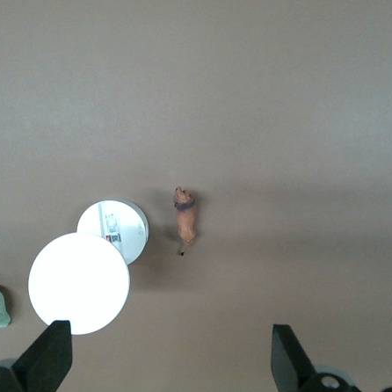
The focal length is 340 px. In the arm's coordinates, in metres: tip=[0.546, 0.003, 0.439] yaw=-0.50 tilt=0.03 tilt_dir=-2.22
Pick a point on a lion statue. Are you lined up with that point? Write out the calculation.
Lion statue: pixel (186, 220)
Spot straight below the gripper: (188, 223)
Gap right in the picture ~ -0.003 m
Gap up in the picture ~ 0.005 m
Picture right, in the arm's axes = (cos(yaw), sin(yaw)) = (cos(-0.50), sin(-0.50)) = (0.878, -0.479)
Picture up, in the arm's axes = (-sin(yaw), cos(yaw)) = (0.479, 0.878)
Move = gap right * picture right + gap up * picture up = -0.003 * (0.878, -0.479) + 0.005 * (0.479, 0.878) = (0.000, 0.006) m
Target = tip + move = (0.546, 0.003) + (0.000, 0.006) = (0.546, 0.009) m
Length of the move = sqrt(0.000**2 + 0.006**2) = 0.006 m
Lined up (within 0.02 m)? 0.006 < 0.02, so yes
